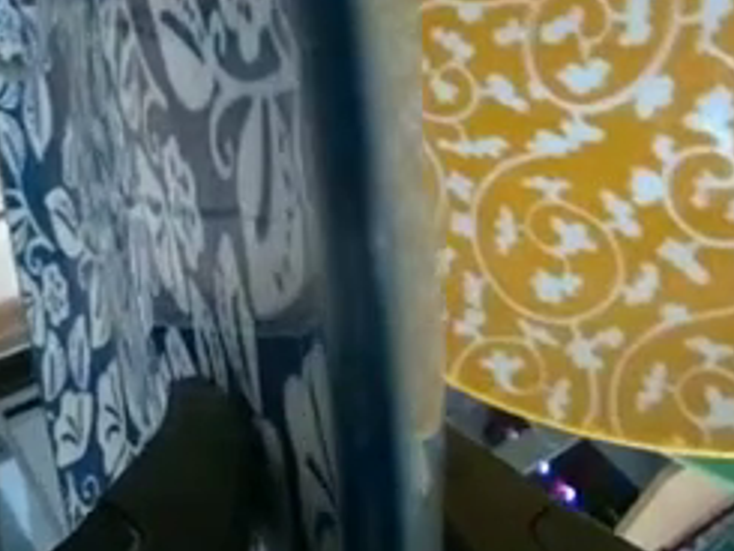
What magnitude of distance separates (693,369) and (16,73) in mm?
128

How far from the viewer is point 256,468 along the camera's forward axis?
0.092 meters

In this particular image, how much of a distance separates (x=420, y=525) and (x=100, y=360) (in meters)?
0.086

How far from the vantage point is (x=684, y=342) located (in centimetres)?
18.1

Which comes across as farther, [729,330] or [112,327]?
[729,330]

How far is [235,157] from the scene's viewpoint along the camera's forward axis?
0.282 ft

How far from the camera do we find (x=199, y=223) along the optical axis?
9.6 centimetres

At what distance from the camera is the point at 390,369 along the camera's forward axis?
7.2 centimetres

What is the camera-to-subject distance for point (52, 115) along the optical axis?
0.145 metres

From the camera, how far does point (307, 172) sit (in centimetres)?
7.3

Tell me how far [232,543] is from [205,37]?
1.73 inches

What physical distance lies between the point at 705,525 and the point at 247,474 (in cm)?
325.0

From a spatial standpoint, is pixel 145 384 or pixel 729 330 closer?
pixel 145 384

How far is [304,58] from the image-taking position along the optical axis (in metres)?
0.070

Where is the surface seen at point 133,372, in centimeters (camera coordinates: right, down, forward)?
(-3.2, 1.3, 13.2)

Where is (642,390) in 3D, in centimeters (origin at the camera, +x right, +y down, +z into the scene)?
(5.0, 2.1, 19.0)

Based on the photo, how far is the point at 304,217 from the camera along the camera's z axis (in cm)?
7.5

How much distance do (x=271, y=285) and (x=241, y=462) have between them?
0.016 meters

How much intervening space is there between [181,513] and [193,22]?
0.045 m

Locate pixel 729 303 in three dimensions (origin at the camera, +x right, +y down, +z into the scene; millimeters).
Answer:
(60, 5, 174)
